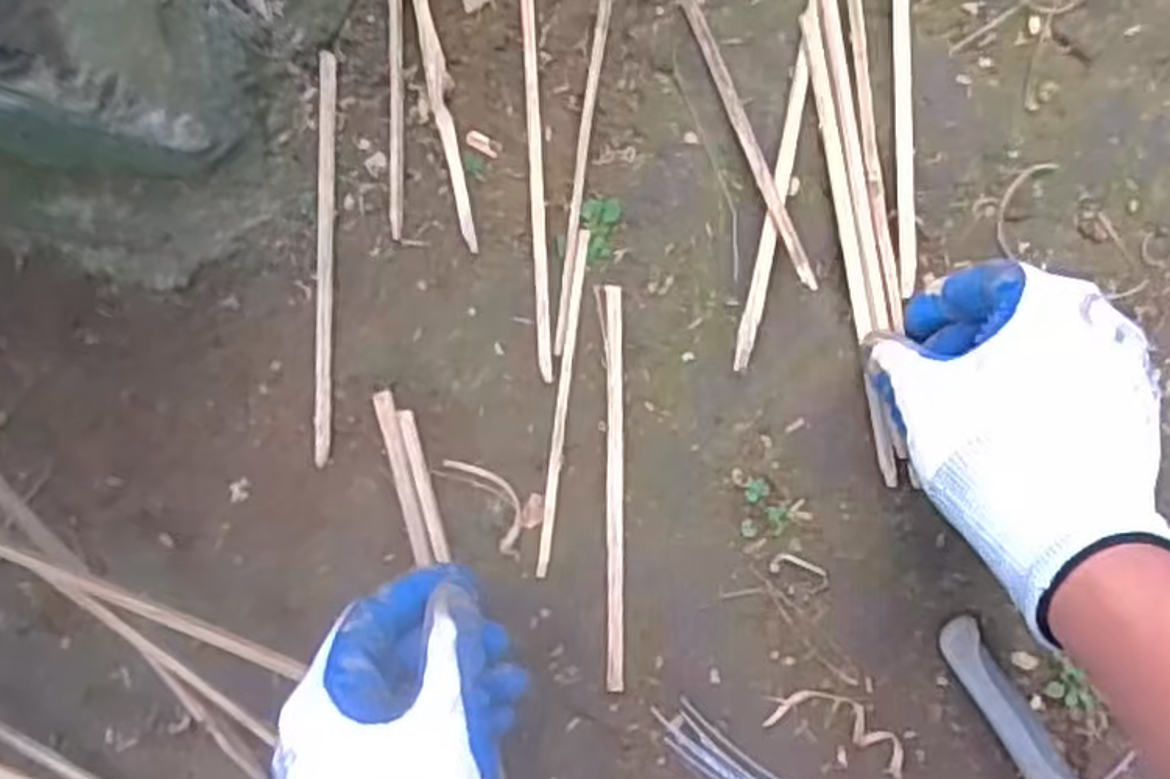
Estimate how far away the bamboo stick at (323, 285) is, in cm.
51.2
